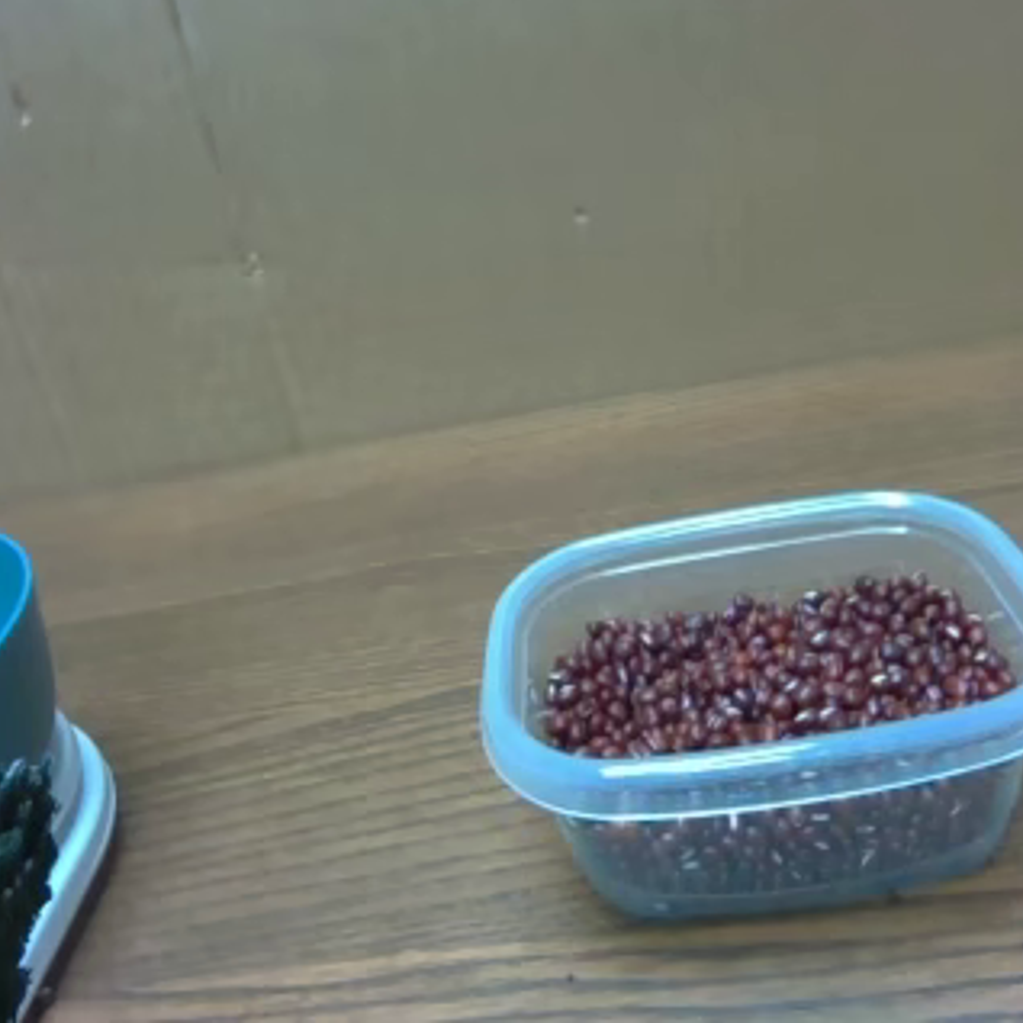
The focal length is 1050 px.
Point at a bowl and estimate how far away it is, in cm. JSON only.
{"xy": [818, 818], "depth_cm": 26.3}
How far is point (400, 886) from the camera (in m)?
0.327
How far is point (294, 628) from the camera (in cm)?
47.4
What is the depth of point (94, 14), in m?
0.551
